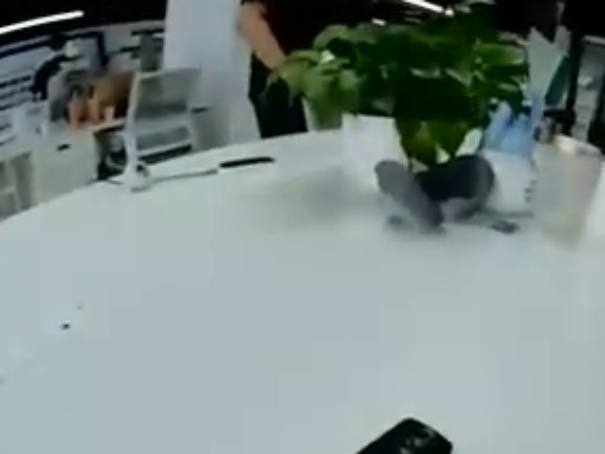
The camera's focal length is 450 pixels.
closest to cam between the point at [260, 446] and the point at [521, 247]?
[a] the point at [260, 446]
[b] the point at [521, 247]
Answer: [a] the point at [260, 446]
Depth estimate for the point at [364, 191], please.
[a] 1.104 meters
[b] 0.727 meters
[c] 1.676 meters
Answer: [b] 0.727 meters
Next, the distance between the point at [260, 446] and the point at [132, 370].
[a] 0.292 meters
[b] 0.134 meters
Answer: [b] 0.134 meters
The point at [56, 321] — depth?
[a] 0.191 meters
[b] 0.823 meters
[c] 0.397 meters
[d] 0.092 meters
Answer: [c] 0.397 meters
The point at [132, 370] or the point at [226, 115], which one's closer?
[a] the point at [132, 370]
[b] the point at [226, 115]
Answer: [a] the point at [132, 370]
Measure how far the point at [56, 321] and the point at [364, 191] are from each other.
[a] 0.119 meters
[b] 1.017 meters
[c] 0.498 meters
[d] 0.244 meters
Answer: [c] 0.498 meters
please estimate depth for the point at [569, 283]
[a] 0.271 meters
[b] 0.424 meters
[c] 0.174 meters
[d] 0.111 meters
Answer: [b] 0.424 meters
